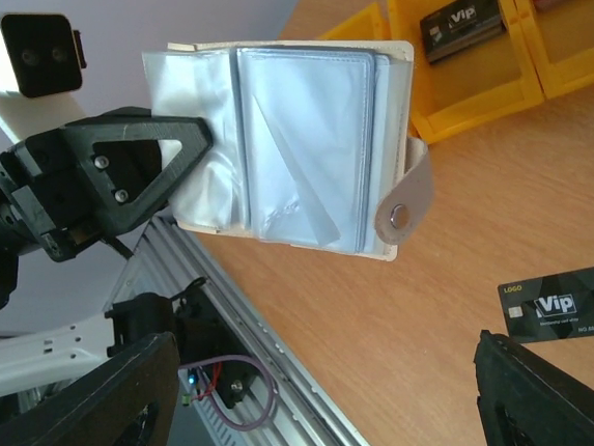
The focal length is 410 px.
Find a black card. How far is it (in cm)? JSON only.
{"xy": [567, 304], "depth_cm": 34.1}
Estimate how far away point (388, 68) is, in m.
0.17
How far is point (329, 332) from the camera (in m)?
0.48
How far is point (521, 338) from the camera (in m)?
0.35
